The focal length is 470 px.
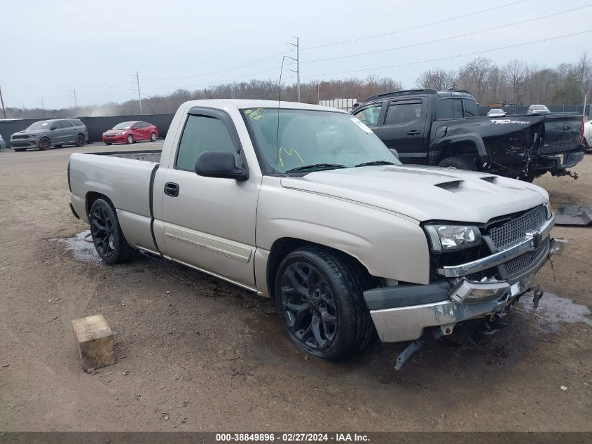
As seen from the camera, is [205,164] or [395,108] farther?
[395,108]

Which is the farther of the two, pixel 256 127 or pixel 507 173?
pixel 507 173

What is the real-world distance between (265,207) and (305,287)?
0.64 meters

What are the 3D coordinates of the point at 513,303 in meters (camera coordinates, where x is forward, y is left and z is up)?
(3.12, -1.44, -0.54)

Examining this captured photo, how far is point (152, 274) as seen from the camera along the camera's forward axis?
5191mm

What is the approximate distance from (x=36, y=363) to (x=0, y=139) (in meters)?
28.5

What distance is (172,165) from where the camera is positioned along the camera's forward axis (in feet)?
14.3

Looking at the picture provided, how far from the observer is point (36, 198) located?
33.6 feet

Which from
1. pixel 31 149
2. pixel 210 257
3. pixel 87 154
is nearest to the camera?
pixel 210 257

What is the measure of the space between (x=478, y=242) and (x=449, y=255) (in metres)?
0.18

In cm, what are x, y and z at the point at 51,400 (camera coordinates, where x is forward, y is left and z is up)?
(292, 152, -111)

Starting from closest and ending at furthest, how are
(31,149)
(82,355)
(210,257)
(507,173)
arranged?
(82,355) → (210,257) → (507,173) → (31,149)

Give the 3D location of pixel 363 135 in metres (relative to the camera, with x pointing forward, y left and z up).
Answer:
(4.46, -0.64, 0.82)

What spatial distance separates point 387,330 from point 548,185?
919 cm

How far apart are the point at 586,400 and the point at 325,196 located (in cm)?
199

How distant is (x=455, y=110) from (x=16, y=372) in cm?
812

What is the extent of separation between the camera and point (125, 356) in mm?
3451

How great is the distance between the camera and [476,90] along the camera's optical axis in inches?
2480

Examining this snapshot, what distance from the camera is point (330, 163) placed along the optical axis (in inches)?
151

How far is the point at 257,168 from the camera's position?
3.56 metres

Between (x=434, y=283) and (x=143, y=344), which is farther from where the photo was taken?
(x=143, y=344)

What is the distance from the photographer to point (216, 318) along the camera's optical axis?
4.04 m

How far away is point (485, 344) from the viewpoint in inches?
137
